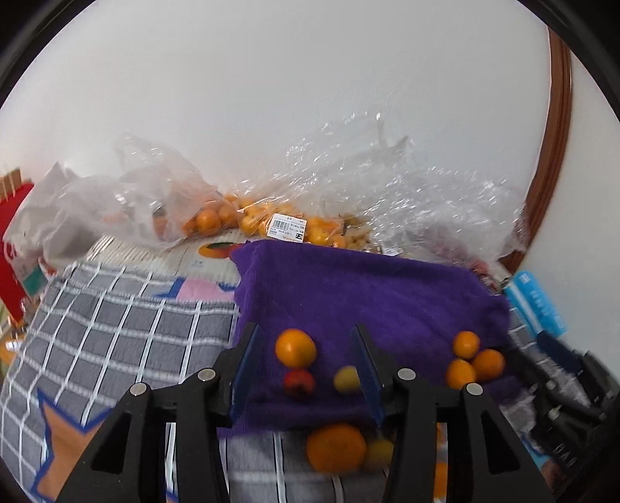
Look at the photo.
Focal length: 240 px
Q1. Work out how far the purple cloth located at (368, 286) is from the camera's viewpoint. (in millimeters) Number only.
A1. 301

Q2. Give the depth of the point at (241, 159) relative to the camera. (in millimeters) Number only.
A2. 365

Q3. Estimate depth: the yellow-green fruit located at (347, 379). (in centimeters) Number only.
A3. 17.5

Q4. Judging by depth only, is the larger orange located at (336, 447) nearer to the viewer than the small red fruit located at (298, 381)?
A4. Yes.

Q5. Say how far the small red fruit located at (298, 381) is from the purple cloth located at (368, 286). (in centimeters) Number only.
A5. 17.1

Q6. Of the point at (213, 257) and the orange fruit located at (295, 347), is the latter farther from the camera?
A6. No.

